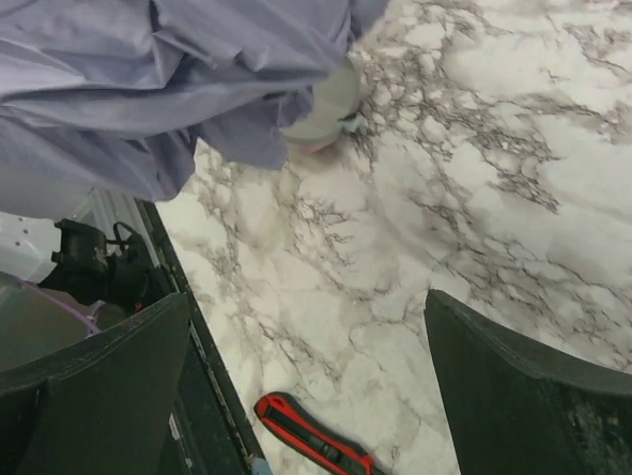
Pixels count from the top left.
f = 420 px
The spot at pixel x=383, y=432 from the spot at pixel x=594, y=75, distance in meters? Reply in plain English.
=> Estimated: 0.403 m.
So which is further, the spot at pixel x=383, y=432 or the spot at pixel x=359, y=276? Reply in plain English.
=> Looks like the spot at pixel x=359, y=276.
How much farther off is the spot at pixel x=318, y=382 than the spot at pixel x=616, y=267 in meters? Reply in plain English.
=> 0.095 m behind.
